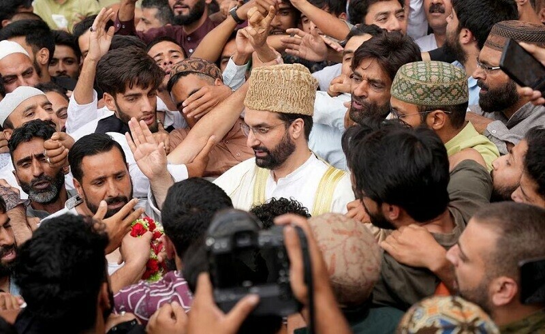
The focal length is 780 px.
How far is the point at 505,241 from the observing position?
2779mm

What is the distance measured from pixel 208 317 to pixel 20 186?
374 cm

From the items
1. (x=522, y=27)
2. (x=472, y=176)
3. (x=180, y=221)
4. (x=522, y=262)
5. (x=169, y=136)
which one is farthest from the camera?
(x=169, y=136)

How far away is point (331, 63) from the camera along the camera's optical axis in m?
6.79

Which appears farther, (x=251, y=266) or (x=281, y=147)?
(x=281, y=147)

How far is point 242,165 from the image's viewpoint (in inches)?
191

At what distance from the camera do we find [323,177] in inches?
174

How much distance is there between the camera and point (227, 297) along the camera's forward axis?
2.20 meters

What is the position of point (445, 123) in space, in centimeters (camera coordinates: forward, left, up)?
(439, -97, 24)

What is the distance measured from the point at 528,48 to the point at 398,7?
3.19 m

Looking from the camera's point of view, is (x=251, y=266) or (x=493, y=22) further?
(x=493, y=22)

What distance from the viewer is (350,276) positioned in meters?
2.85

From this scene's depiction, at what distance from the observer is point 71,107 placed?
632cm

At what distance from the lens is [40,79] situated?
7.39 metres

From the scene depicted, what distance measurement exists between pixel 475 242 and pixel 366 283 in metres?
0.42

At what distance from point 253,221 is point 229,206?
1.17 metres

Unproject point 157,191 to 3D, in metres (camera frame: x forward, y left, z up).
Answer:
(4.77, 0.70, -0.15)

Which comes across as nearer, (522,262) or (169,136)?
(522,262)

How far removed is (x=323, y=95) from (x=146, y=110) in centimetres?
129

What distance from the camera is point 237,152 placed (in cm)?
562

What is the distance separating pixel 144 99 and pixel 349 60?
150 cm

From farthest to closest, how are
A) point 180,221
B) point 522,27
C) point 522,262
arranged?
point 522,27 → point 180,221 → point 522,262

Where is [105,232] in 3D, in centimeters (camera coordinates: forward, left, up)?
(300, 64, -25)
